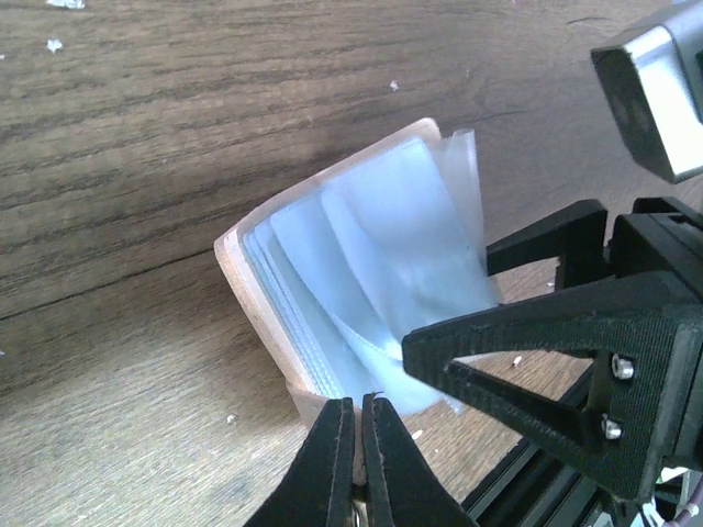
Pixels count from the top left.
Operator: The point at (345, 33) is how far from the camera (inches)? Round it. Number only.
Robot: 8
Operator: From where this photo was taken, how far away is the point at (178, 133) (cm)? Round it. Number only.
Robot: 16
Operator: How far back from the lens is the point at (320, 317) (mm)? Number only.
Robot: 145
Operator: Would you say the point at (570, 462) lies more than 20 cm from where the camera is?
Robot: Nope.
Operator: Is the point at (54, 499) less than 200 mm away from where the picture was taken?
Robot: Yep.
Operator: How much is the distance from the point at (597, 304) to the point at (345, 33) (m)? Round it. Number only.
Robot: 0.17
